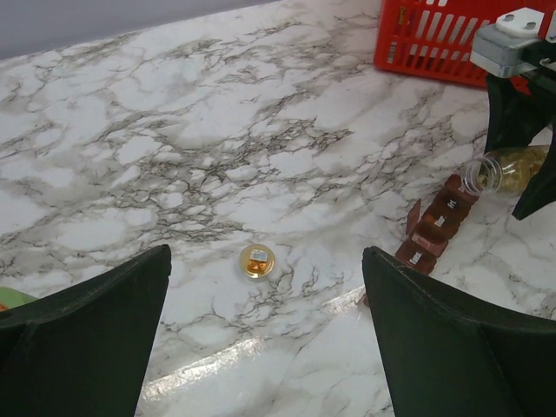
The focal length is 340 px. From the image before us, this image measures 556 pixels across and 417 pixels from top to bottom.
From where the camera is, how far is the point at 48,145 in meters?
0.452

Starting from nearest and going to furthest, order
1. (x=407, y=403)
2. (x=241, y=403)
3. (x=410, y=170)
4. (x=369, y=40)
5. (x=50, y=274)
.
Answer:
(x=407, y=403), (x=241, y=403), (x=50, y=274), (x=410, y=170), (x=369, y=40)

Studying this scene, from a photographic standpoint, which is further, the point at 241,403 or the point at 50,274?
the point at 50,274

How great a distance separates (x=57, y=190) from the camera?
1.373 ft

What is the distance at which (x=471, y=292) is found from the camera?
1.211 feet

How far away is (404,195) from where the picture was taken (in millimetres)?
425

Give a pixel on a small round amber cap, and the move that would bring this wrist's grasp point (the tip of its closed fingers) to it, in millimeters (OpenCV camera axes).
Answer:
(258, 261), offset (-17, 34, 216)

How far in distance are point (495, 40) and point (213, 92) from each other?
370 millimetres

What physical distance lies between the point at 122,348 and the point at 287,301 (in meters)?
0.268

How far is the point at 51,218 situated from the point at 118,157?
10.8 centimetres

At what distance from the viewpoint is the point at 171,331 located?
1.129 feet

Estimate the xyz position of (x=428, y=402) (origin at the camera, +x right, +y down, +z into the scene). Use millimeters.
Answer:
(38, 48, 86)

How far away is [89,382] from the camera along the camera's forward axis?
3.42 inches

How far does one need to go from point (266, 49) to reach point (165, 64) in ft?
0.531

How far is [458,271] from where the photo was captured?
38.0 cm

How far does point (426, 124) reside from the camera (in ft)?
1.578

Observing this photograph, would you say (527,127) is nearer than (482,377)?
No

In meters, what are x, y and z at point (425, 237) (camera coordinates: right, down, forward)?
(0.160, 0.028, 0.374)
